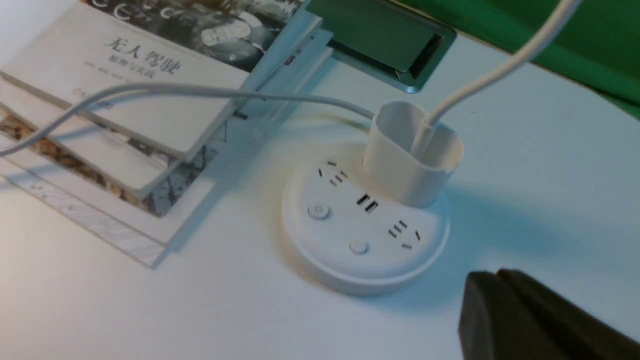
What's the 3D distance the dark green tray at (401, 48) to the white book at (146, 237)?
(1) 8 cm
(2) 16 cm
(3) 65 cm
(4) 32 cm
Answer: 4
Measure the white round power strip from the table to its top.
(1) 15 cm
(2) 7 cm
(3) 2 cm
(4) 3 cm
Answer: 4
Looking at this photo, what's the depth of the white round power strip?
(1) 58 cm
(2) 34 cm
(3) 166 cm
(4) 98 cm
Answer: 2
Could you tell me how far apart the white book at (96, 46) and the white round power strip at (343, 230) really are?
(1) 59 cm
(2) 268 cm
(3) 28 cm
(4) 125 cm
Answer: 3
